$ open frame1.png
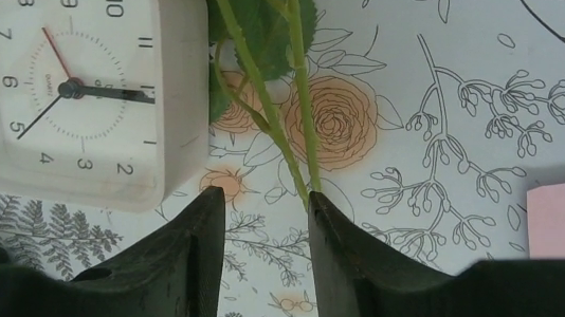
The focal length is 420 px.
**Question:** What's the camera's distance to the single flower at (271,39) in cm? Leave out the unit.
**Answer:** 15.9

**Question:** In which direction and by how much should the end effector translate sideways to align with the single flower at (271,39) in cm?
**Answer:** 0.2 right

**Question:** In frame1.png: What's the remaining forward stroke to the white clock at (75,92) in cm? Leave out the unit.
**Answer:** 2.7

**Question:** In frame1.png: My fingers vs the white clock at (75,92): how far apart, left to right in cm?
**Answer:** 6.8 left

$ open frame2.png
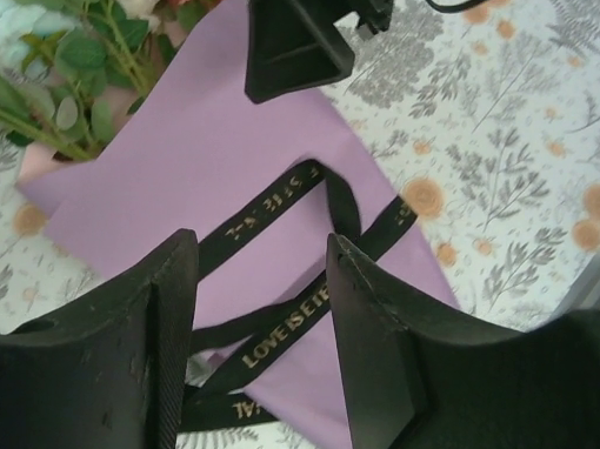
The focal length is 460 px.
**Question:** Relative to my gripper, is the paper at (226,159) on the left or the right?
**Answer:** left

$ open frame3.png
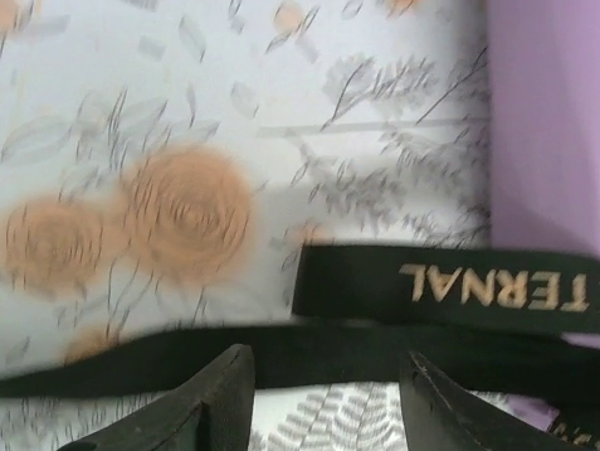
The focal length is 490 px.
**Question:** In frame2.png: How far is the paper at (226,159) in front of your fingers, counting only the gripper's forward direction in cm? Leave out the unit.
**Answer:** 18.0

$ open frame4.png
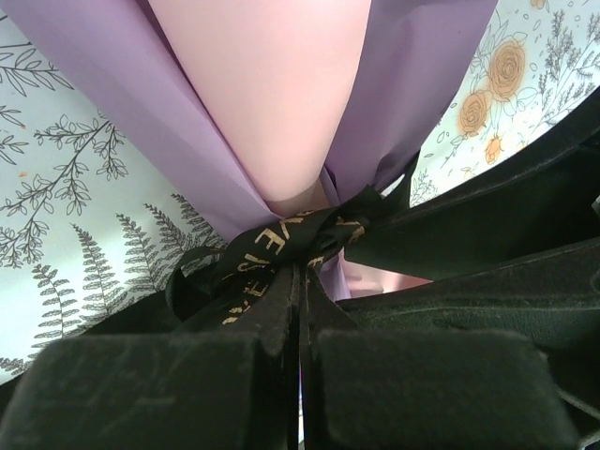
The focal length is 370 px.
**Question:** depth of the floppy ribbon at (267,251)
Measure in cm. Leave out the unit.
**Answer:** 13.7

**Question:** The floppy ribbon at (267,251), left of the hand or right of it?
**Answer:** left

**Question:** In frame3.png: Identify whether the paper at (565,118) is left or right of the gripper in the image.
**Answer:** right

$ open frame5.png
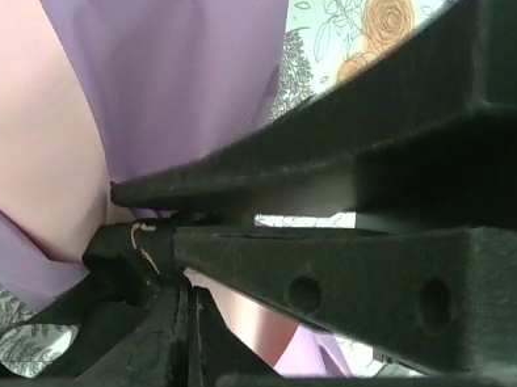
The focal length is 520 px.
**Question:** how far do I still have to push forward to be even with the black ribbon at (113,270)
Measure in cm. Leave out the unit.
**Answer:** 0.9

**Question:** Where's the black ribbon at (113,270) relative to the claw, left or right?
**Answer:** left

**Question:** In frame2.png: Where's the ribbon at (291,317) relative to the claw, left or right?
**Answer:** right

